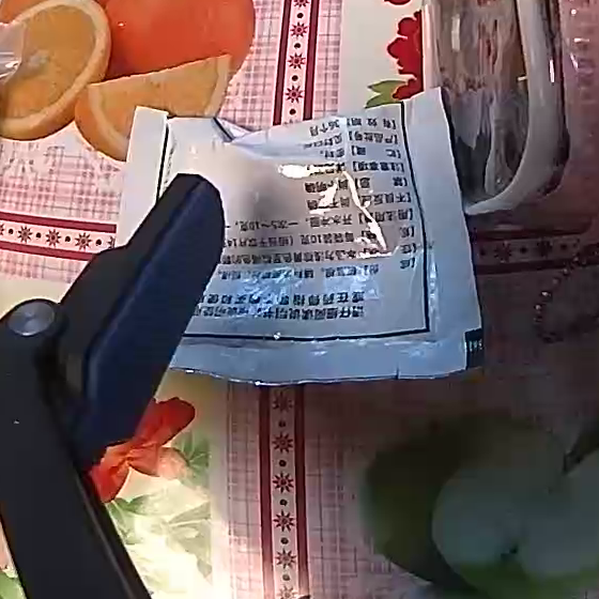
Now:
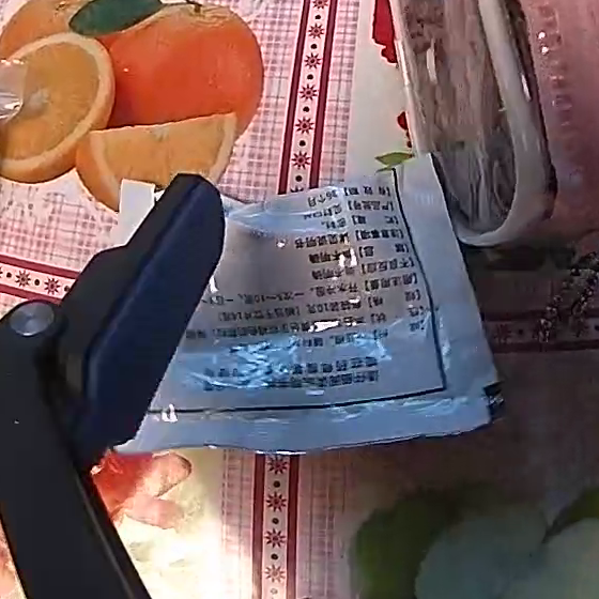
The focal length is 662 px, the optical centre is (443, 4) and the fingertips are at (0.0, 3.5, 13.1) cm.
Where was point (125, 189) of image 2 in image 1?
[129, 133]
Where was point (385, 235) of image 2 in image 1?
[384, 168]
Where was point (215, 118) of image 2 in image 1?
[209, 61]
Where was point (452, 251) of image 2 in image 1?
[452, 188]
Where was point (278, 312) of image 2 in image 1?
[271, 241]
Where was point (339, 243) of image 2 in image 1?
[336, 173]
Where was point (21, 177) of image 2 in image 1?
[22, 135]
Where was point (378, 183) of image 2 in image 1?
[381, 116]
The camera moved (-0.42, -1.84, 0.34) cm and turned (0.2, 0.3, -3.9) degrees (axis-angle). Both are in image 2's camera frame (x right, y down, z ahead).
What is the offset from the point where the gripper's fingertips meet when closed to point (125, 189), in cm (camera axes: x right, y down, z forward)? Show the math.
Match in image 1: (129, 133)
Lens distortion: too large to triangulate
Depth ≈ 14.3 cm
Right of the camera ≈ -7.7 cm
Down from the camera ≈ 4.5 cm
From the fingertips = (right, down, depth) − fingertips = (-7.7, 4.5, 14.3) − (0.0, 3.5, 13.1) = (-7.7, 1.0, 1.2) cm
Between the fingers? no
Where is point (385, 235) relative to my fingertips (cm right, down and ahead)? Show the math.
Match in image 1: (384, 168)
Lens distortion: too large to triangulate
Depth ≈ 13.8 cm
Right of the camera ≈ -1.3 cm
Down from the camera ≈ 5.1 cm
From the fingertips = (right, down, depth) − fingertips = (-1.3, 5.1, 13.8) − (0.0, 3.5, 13.1) = (-1.3, 1.6, 0.7) cm
Between the fingers? maybe
